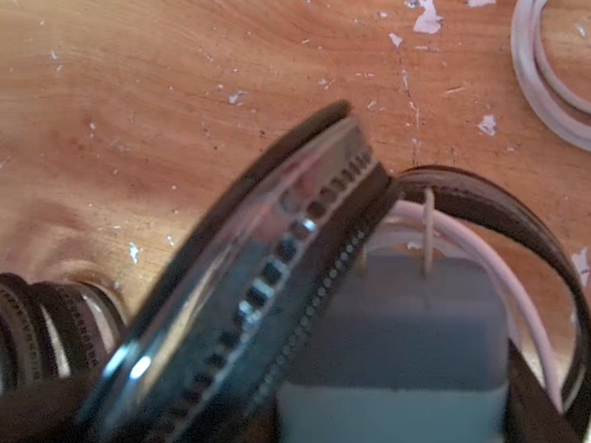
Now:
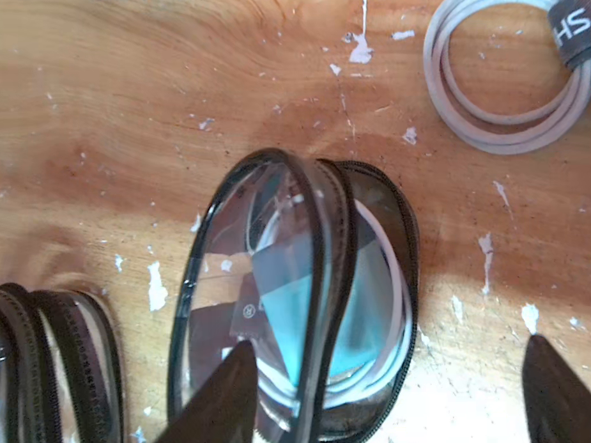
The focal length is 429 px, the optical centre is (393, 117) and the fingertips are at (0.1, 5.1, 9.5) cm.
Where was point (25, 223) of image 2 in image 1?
[26, 200]
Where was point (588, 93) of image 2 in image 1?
out of view
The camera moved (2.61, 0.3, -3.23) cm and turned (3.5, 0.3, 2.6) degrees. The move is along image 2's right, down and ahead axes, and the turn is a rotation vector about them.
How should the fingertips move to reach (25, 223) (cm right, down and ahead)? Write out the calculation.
In image 1: (26, 200)
Lens distortion: small, but non-square pixels can throw off triangulation
Depth ≈ 22.6 cm
Right of the camera ≈ -19.4 cm
Down from the camera ≈ 5.2 cm
Offset = (right, down, depth) - fingertips = (-19.4, 5.2, 22.6) - (0.1, 5.1, 9.5) = (-19.5, 0.1, 13.1) cm
Between the fingers? no
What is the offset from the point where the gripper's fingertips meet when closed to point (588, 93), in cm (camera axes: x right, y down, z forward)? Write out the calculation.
In image 1: out of view, so can't triangulate
Depth ≈ 16.1 cm
Right of the camera = (x - centre x) * depth / focal length = (588 - 393) * 16.1 / 429 = 7.3 cm
Down from the camera = (y - centre y) * depth / focal length = (93 - 117) * 16.1 / 429 = -0.9 cm
Offset = (right, down, depth) - fingertips = (7.3, -0.9, 16.1) - (0.1, 5.1, 9.5) = (7.2, -6.0, 6.6) cm
Between the fingers? no
